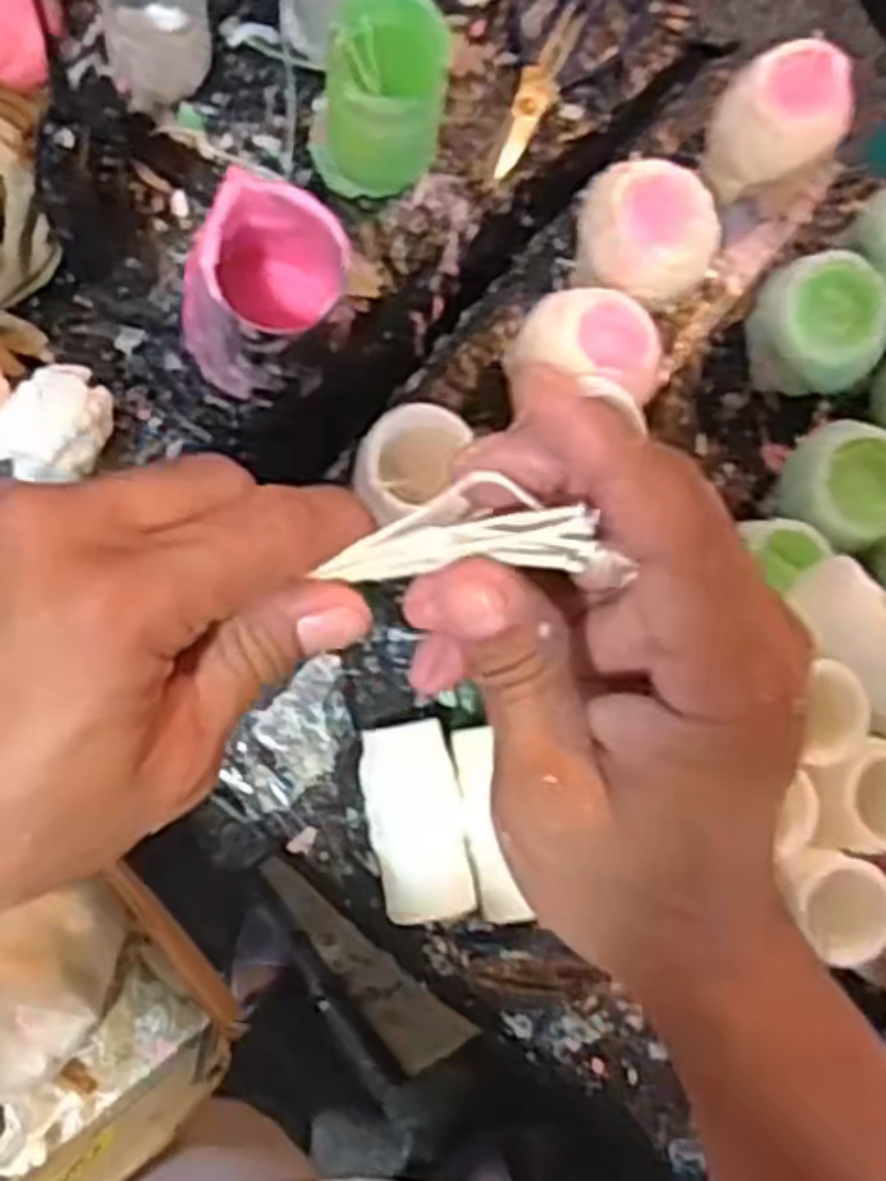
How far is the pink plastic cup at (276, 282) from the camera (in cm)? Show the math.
Endpoints: (307, 191), (211, 387)
Actual size ≈ 12.6 cm
Size in the image = √((307 - 211)² + (387 - 191)²) = 218 px
Focal length ≈ 1140 px
Distance = focal length × actual size / size in the image = 1140 × 12.6 / 218 = 65.9 cm
